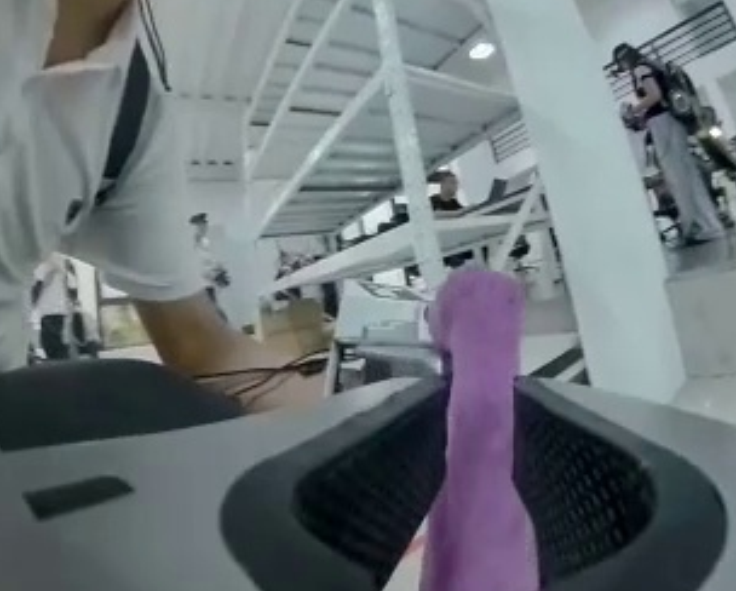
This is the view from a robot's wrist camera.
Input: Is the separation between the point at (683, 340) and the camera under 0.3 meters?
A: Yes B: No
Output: B: No
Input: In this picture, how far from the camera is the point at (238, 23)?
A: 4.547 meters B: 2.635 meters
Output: B: 2.635 meters
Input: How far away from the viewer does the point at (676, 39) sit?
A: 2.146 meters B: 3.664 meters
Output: B: 3.664 meters
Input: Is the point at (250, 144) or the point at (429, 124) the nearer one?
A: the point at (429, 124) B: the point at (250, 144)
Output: A: the point at (429, 124)
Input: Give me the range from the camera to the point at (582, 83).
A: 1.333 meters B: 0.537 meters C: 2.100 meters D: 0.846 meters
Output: D: 0.846 meters
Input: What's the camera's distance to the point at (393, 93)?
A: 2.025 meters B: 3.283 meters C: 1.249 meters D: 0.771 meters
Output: D: 0.771 meters
